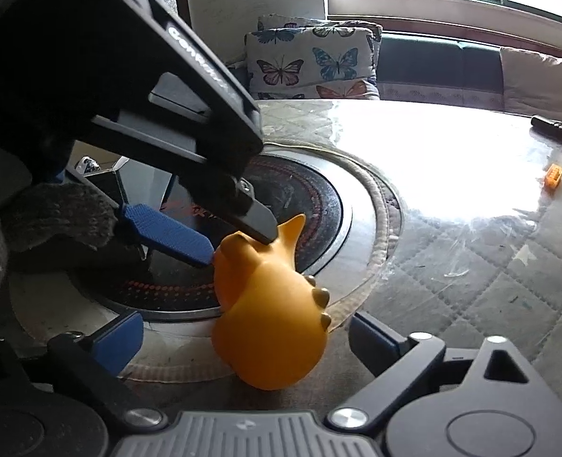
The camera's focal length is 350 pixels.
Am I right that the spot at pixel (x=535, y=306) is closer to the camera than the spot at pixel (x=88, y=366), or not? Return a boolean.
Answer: false
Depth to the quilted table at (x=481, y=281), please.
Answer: 7.6 inches
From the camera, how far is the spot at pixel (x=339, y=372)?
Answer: 6.1 inches
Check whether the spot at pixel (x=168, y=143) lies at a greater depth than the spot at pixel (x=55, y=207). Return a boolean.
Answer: true
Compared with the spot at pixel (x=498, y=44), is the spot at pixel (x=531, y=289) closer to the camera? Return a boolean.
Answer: true
